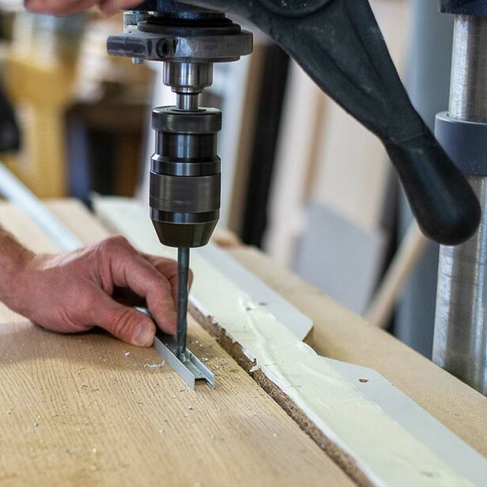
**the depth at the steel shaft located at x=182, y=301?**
90.9 cm

